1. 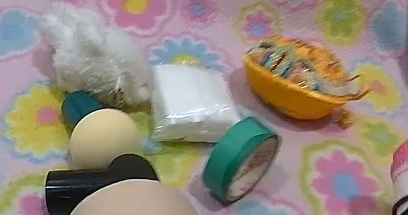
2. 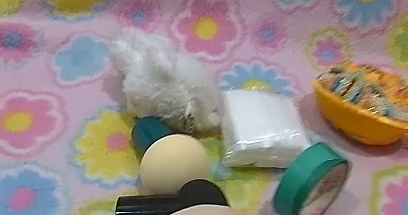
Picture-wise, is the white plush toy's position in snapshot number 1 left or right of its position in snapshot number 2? Left.
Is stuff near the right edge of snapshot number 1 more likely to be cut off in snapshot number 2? Yes.
